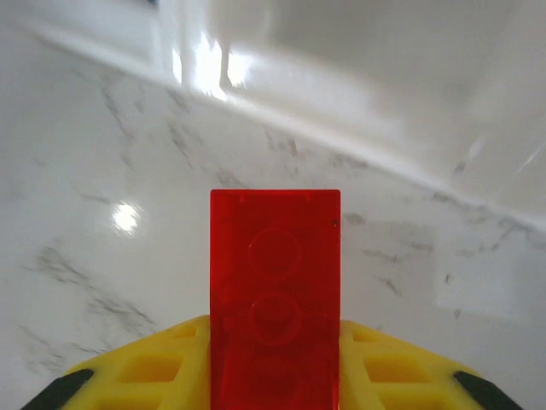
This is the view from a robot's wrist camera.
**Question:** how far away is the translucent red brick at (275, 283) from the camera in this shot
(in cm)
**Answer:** Roughly 7.8 cm.

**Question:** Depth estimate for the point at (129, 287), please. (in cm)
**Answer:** The camera is 15.8 cm from the point at (129, 287).

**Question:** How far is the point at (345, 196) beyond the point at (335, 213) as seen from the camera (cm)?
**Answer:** By about 7.1 cm.

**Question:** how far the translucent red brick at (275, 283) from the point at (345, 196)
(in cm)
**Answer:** Looks like 8.3 cm.

